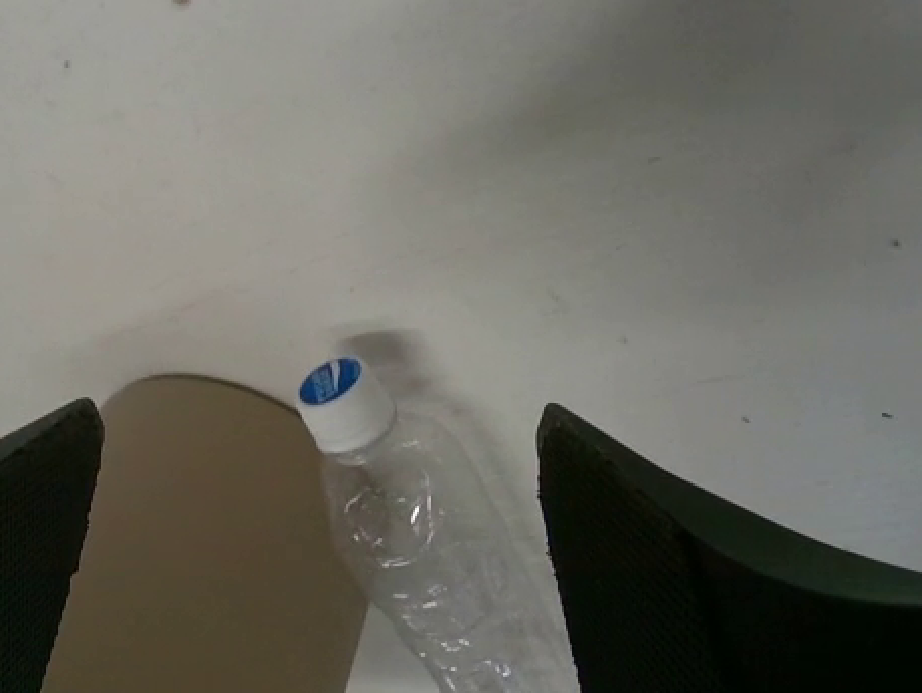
Query: What is the depth gap between the gripper fingertips and the bottle near (419, 534), along the approach direction only, in m? Number only.
Result: 0.051
Query: What lateral offset separates the bottle near (419, 534) from the gripper's fingertips, in m? Number only. Count right as positive.
Result: 0.033
